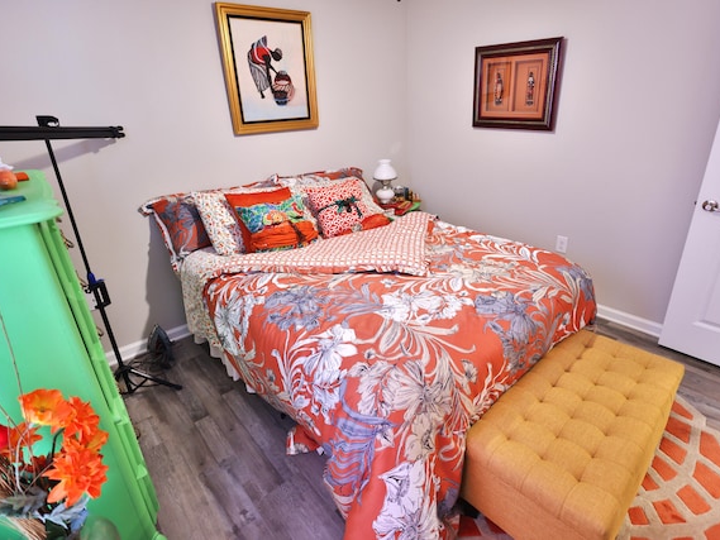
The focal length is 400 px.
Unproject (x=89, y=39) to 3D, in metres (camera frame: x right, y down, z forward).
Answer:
(-1.38, -1.17, 2.08)

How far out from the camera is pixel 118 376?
88.5 inches

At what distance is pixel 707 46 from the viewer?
6.32 ft

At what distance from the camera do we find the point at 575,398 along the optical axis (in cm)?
140

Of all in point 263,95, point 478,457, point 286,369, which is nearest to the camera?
point 478,457

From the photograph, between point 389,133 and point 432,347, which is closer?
point 432,347

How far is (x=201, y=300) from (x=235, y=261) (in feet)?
1.05

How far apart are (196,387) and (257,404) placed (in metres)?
0.41

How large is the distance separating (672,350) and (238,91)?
3075 millimetres

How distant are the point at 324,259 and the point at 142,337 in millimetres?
1441

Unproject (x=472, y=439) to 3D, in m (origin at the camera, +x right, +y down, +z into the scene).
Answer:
(0.36, 0.55, 1.28)

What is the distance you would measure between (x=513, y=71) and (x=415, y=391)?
2446 mm

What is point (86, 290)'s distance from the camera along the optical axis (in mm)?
1876

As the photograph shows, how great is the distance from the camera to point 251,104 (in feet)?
8.73

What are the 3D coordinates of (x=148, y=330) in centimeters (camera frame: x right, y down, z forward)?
(-136, 39, 262)

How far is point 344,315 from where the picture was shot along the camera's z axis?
4.97 feet

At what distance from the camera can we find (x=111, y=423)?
1110 millimetres

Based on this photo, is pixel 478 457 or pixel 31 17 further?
pixel 31 17

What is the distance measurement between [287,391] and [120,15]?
2.13m

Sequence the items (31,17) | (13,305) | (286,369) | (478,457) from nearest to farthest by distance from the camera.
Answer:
(13,305), (478,457), (286,369), (31,17)

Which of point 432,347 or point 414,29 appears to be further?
point 414,29

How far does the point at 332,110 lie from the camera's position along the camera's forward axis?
120 inches

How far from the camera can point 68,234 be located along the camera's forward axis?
2.22 metres
